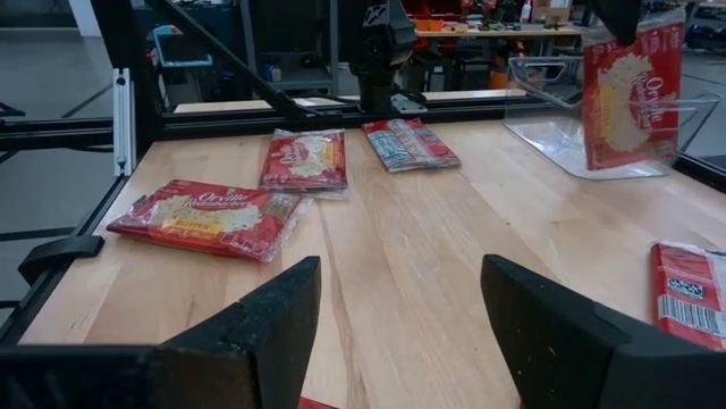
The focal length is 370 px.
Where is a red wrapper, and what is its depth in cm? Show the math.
Position in the image: (225, 220)
Endpoints: (133, 206), (292, 230)
Size in the image = sqrt((292 - 133)^2 + (230 - 206)^2) = 161 px
True size ≈ 16.7 cm
Distance = focal length * true size / size in the image = 370 * 16.7 / 161 = 38.4 cm
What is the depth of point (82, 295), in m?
0.29
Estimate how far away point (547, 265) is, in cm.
32.8
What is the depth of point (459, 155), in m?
0.52
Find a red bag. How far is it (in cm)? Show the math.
Position in the image: (631, 73)
Endpoints: (584, 89), (678, 89)
Size in the image = 678 - 584 = 94 px
True size ≈ 10.8 cm
Distance = focal length * true size / size in the image = 370 * 10.8 / 94 = 42.5 cm
